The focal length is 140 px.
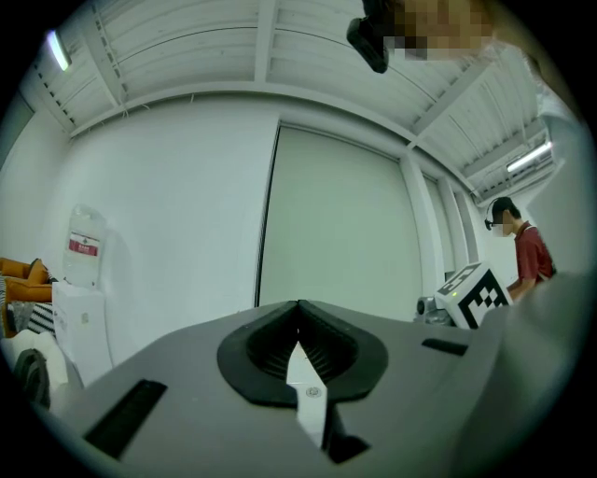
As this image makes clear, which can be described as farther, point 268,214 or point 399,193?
point 399,193

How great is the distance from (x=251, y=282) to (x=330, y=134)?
151.2 cm

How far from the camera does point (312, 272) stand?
2.822 feet

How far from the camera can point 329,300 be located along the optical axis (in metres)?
0.834

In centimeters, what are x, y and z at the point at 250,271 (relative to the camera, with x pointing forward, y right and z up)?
(65.2, -23.3, -16.5)

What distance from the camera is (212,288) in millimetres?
594

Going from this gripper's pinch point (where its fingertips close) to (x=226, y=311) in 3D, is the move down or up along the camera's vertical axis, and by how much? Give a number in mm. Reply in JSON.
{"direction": "down", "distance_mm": 298}

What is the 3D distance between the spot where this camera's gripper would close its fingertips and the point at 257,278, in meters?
0.733

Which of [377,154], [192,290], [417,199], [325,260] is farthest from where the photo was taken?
[377,154]

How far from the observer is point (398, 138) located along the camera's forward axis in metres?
1.344

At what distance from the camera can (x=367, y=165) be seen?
4.143ft

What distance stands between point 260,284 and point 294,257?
0.846 ft

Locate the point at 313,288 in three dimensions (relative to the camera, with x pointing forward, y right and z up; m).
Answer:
(0.836, 0.095, -0.313)

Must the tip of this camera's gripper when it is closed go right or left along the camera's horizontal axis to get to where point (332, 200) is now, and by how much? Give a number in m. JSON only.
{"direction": "right", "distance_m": 0.252}

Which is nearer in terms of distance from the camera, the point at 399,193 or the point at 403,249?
the point at 403,249

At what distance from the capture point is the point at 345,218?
1021 mm

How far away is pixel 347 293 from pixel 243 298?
2.119 ft

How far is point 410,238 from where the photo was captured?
1152 mm

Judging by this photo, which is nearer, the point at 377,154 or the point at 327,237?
the point at 327,237

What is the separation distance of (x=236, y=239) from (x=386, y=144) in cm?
180.3

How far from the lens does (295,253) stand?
869 mm

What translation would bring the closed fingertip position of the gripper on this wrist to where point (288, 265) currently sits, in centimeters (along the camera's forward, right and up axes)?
(73.0, -6.8, -11.8)

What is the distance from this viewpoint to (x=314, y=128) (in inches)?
47.12

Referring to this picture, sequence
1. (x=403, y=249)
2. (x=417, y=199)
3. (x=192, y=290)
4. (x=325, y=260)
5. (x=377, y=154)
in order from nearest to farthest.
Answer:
(x=192, y=290), (x=325, y=260), (x=403, y=249), (x=417, y=199), (x=377, y=154)

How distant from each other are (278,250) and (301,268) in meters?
0.180

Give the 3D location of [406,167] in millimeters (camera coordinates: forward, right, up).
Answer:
(1343, 1291, 838)

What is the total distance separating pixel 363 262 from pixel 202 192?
1.142 m
